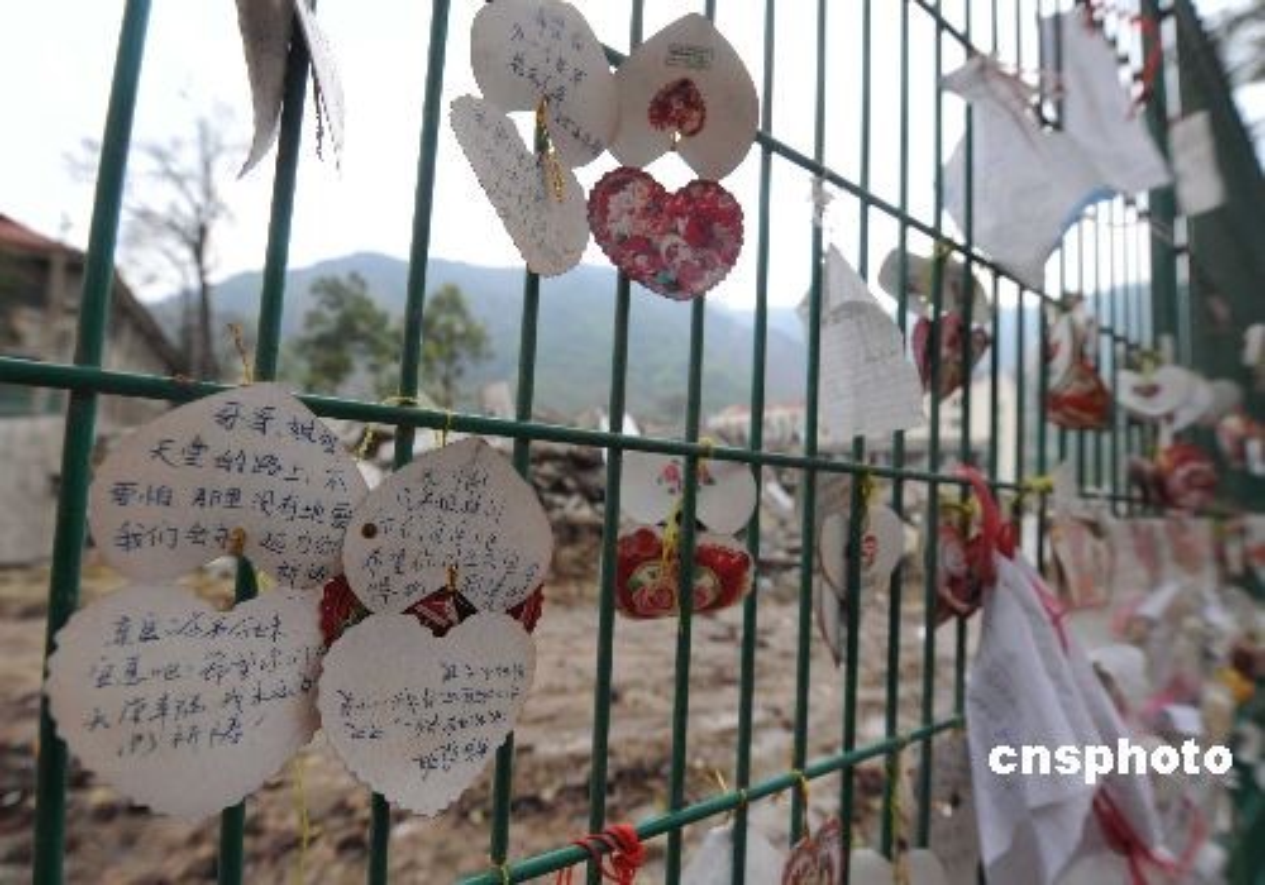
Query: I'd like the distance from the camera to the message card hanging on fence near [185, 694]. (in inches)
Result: 16 inches
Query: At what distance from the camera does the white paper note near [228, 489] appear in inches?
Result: 17 inches
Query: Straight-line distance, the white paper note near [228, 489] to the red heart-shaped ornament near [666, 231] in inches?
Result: 11 inches
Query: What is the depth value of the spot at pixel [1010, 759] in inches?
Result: 33 inches
